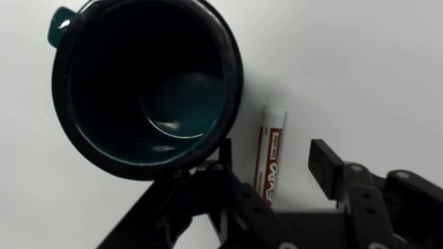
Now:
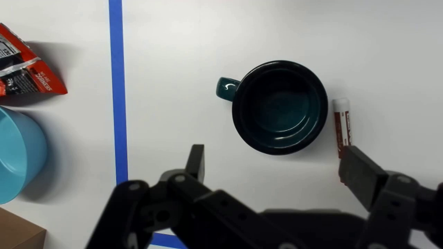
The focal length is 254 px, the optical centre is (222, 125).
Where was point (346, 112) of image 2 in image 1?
[276, 130]
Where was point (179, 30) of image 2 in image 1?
out of view
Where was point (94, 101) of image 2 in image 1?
out of view
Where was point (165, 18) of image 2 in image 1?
out of view
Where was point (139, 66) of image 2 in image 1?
out of view
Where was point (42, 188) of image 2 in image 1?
out of view
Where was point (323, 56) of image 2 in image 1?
[263, 32]
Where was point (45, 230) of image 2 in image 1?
out of view
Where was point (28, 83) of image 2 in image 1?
out of view
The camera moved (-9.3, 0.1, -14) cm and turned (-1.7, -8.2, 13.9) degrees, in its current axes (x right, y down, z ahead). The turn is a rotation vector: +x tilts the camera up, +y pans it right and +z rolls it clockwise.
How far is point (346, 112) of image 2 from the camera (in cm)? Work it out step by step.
Match in image 1: (276, 130)
Lens distortion: small
Without the rotation = (276, 130) rotated by (1.7, 8.2, -13.9) degrees = (314, 104)
Parallax in x = 314 - 346 = -32 px
Pixels from centre = 314 - 222 = 92 px
Depth = (focal length * move right - pixels from centre * move ahead) / parallax = (254 * (-9.3) - 92 * (-14)) / (-32) = (-2362.2 - (-1288)) / (-32) = -1074.2 / (-32) = 33.6 cm
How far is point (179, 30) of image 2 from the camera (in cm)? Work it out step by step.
Match in image 1: out of view, so can't triangulate
Depth by eye: about 38.2 cm
